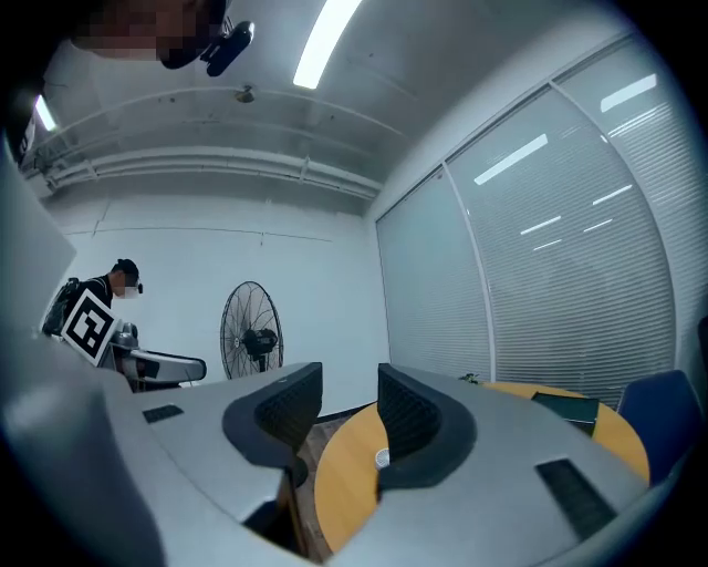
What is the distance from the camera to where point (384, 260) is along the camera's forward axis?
6.574 feet

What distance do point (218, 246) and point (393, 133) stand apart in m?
2.60

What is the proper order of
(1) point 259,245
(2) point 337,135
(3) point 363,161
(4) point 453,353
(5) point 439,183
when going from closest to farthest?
(4) point 453,353 → (5) point 439,183 → (1) point 259,245 → (2) point 337,135 → (3) point 363,161

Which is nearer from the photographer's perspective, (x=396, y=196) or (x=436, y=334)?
(x=436, y=334)

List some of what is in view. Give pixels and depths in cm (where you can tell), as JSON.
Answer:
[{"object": "small fan", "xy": [384, 456]}, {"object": "standing fan", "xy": [251, 340], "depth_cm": 97.2}]

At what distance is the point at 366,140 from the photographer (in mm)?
2047

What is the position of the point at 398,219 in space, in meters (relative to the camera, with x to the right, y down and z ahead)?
(0.549, -0.700, 1.777)

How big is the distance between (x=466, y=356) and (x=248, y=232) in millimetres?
2427

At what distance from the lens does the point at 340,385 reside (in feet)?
5.52

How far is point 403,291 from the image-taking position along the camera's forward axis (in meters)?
1.69

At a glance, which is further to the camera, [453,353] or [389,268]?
[389,268]

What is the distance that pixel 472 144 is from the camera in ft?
3.01

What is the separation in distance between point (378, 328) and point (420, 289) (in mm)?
780

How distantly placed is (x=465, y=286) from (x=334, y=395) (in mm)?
1678

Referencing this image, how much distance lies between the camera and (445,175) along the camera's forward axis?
3.932 ft

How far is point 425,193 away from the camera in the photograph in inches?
55.90

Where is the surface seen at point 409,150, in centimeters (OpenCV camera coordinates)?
(68.3, -150.7, 155.9)

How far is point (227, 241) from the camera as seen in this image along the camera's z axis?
1.61 m
